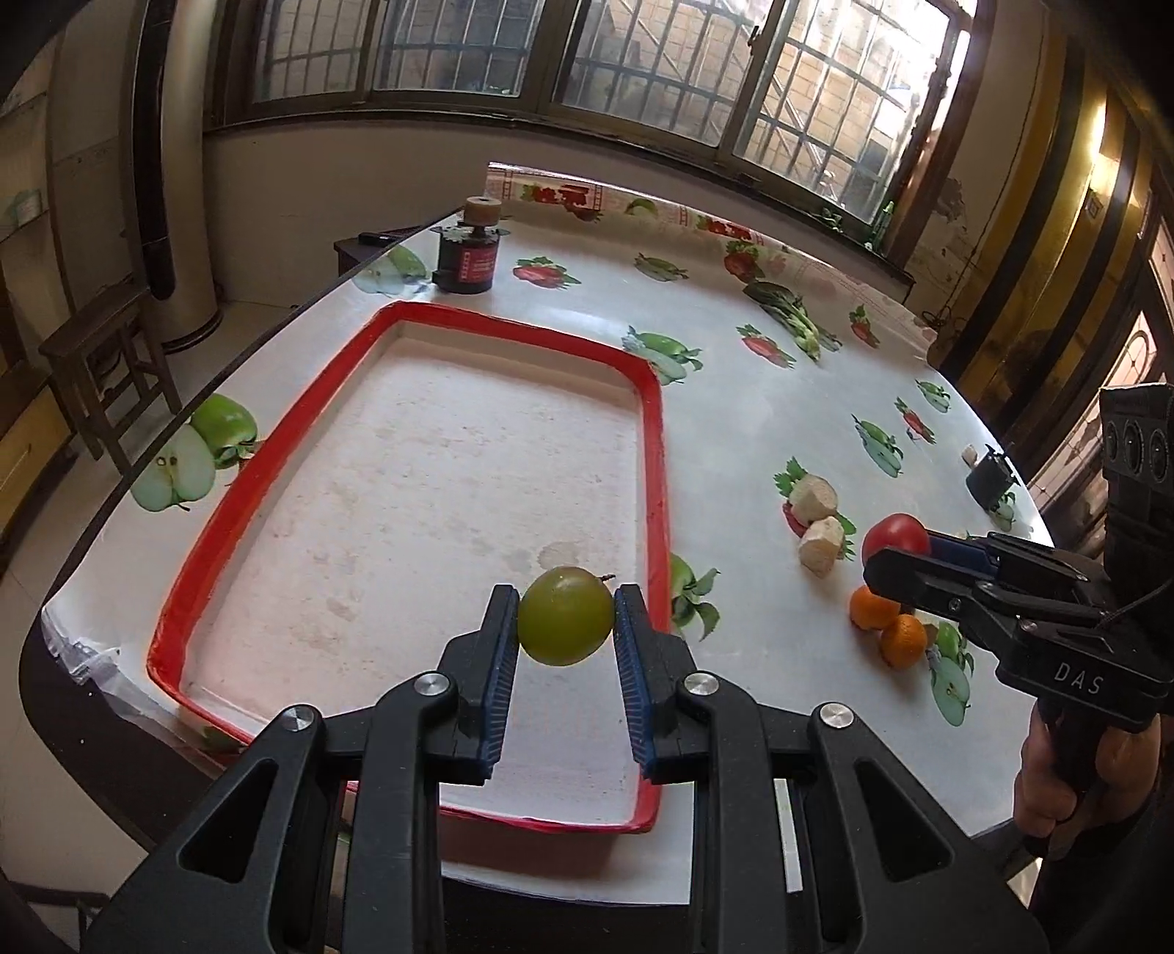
closest between the red-rimmed tray at pixel (x=307, y=525) and the green fruit at pixel (x=564, y=614):
the green fruit
true width of the green fruit at pixel (x=564, y=614):
1.0 in
farther item, the red tomato at pixel (x=902, y=531) vs the orange at pixel (x=870, y=610):
the orange
